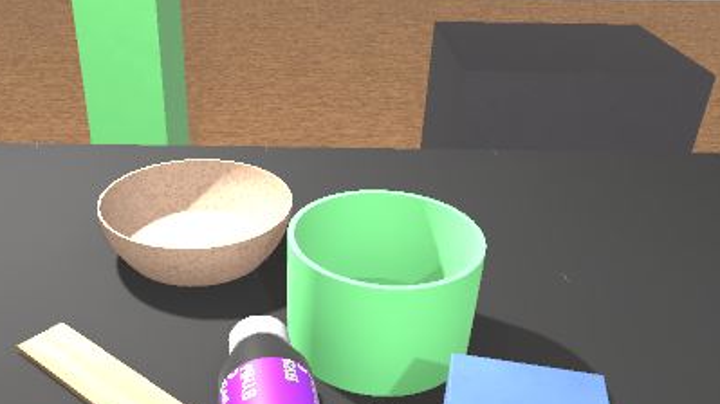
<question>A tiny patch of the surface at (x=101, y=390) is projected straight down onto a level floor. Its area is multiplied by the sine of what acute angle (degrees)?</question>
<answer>90</answer>
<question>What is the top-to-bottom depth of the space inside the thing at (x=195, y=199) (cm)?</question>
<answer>3</answer>
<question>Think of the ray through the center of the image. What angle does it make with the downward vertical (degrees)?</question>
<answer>63</answer>
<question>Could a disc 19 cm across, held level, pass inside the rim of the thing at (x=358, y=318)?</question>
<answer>No.</answer>
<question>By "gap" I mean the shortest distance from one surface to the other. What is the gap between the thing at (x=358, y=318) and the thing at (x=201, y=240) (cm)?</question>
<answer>3</answer>
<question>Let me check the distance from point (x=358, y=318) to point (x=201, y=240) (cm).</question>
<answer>17</answer>
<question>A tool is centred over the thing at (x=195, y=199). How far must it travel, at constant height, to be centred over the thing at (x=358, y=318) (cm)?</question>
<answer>14</answer>
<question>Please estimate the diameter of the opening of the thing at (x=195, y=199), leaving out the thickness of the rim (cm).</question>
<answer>12</answer>
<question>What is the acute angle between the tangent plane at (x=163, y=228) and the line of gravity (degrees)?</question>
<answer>89</answer>
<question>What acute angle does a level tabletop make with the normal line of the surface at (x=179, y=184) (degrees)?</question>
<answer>21</answer>
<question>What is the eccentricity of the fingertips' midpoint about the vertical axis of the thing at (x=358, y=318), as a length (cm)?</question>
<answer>24</answer>
